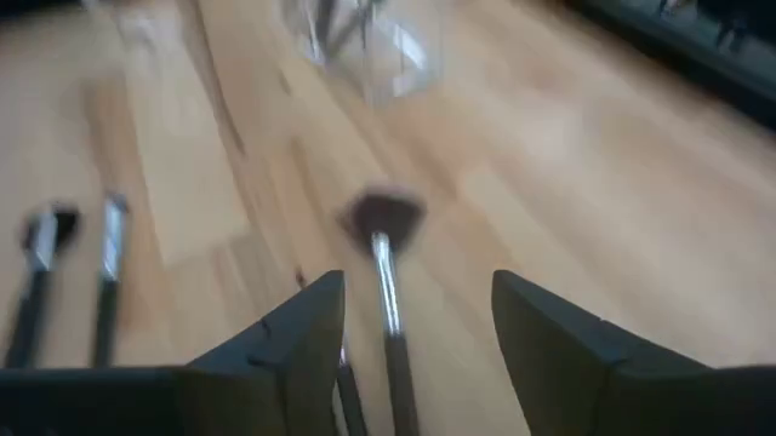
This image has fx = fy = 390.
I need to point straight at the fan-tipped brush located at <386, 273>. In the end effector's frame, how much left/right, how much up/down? Move 10 millimetres left and 24 millimetres down.
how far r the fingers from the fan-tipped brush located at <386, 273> Distance is 58 millimetres.
